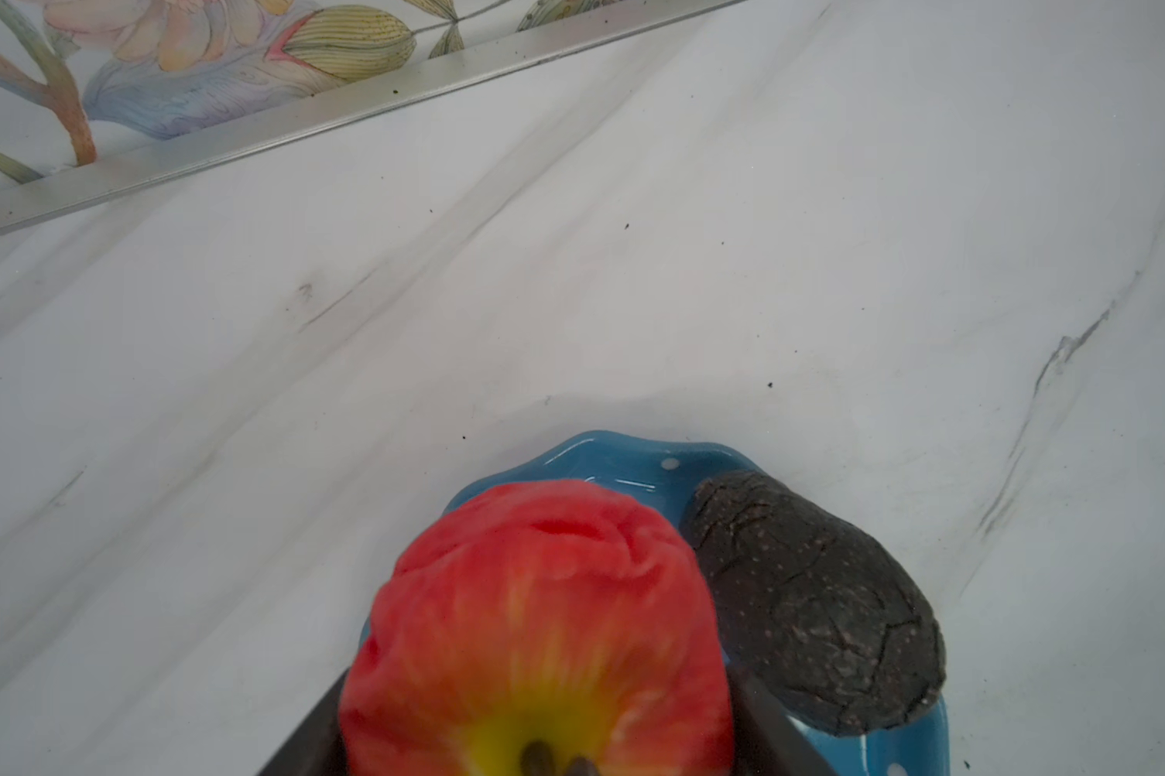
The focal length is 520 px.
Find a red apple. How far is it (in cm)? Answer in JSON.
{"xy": [536, 700], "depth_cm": 6.8}
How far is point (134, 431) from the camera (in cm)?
22.0
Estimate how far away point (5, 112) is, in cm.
24.0
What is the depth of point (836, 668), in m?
0.136
